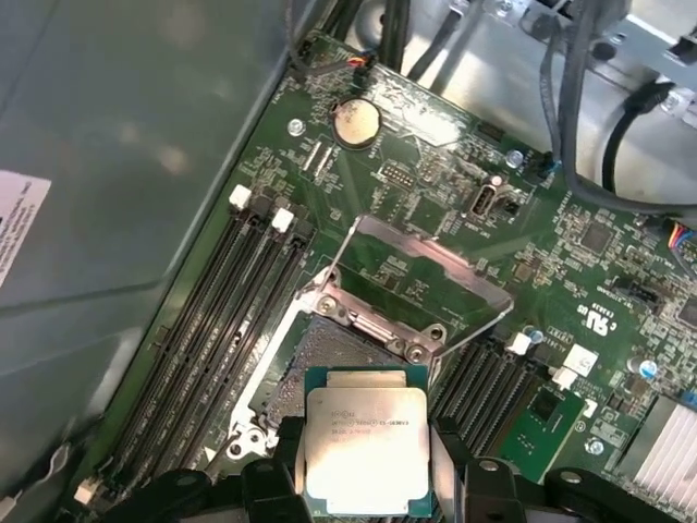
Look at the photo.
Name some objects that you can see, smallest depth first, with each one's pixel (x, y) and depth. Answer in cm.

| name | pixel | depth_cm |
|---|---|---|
| black cable | [571, 94] | 14.4 |
| metal CPU socket | [367, 433] | 15.1 |
| black cable | [294, 56] | 17.4 |
| silver heat sink | [661, 460] | 19.5 |
| black memory slot | [194, 302] | 19.8 |
| black memory slot | [221, 352] | 19.9 |
| green motherboard | [442, 219] | 19.9 |
| black memory slot | [246, 343] | 20.0 |
| black memory slot | [194, 345] | 20.1 |
| black cable | [395, 19] | 20.3 |
| black cable | [651, 95] | 20.3 |
| black cable | [329, 26] | 20.8 |
| black cable | [440, 40] | 21.0 |

